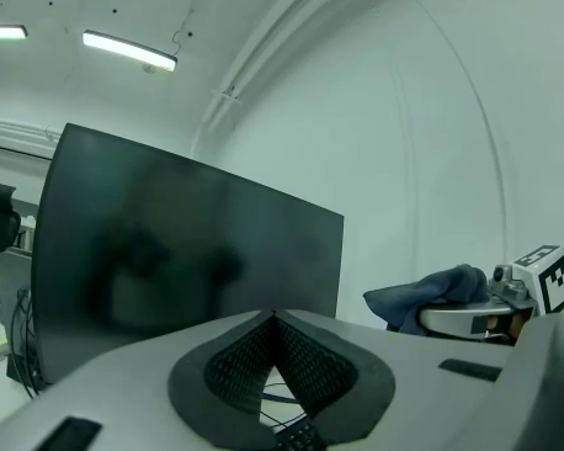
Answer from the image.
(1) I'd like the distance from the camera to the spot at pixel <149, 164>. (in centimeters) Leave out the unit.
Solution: 21
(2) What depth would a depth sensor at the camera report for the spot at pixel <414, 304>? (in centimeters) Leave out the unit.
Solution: 15
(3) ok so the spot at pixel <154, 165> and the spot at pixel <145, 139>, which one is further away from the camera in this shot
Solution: spot at pixel <145, 139>
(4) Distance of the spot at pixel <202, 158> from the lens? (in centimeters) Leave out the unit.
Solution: 301
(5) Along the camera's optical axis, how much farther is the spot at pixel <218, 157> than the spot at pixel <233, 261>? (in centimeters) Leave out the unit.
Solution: 276
